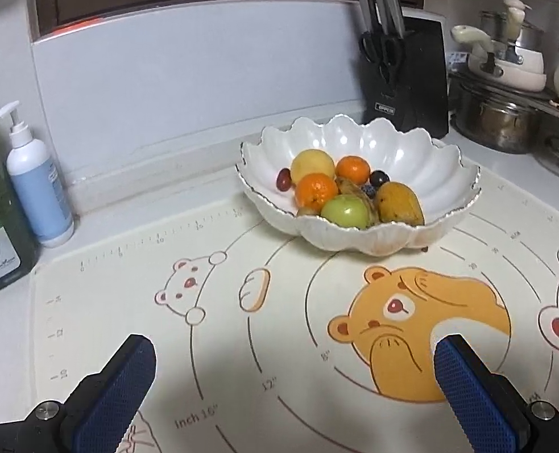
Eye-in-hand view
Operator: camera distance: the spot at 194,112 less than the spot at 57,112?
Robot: No.
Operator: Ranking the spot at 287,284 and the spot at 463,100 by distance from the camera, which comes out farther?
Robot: Looks like the spot at 463,100.
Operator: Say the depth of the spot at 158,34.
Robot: 390 millimetres, roughly.
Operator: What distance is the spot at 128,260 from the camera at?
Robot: 359 millimetres or so.
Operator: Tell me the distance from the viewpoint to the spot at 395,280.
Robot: Approximately 323 millimetres.
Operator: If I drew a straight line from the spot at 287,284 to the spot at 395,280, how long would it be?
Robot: approx 105 millimetres
